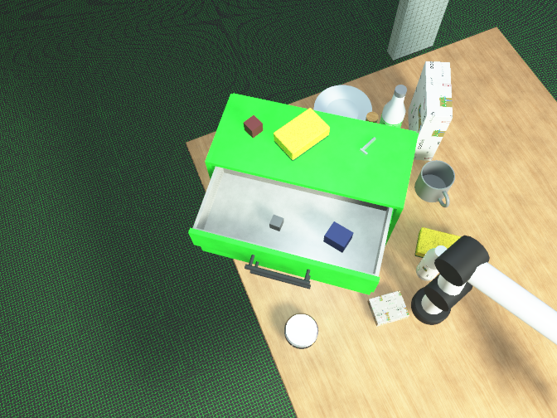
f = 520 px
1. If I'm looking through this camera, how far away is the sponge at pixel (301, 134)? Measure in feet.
3.9 feet.
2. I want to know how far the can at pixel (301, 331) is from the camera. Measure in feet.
4.3 feet.
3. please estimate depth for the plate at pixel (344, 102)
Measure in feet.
5.3 feet.
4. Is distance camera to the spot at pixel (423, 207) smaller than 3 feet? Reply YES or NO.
NO.
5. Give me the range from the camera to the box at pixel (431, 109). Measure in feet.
4.4 feet.
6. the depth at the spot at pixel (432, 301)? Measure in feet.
4.0 feet.
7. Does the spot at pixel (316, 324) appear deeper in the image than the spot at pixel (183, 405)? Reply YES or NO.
NO.
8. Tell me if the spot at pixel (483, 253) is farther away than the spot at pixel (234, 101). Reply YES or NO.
NO.
